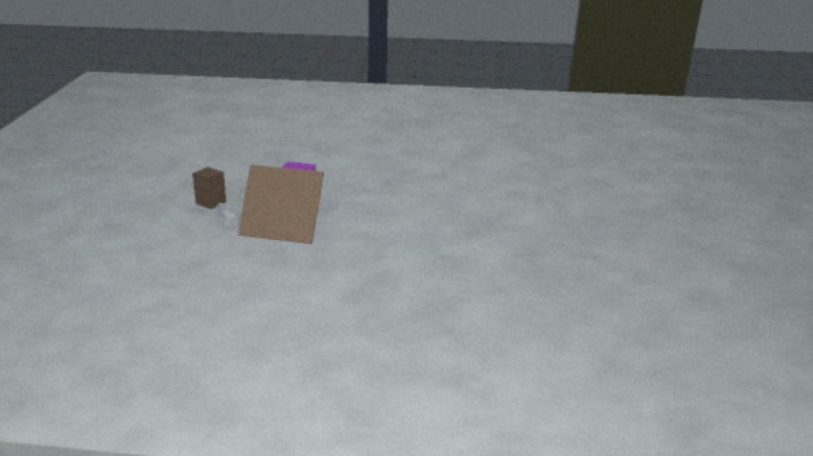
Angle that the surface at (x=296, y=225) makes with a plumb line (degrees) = 39 deg
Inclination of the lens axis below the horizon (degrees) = 27 deg
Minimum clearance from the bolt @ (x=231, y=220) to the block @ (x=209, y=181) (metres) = 0.016 m
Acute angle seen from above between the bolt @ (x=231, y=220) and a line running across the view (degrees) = 63 deg
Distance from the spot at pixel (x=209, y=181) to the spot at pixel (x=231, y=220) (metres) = 0.083 m
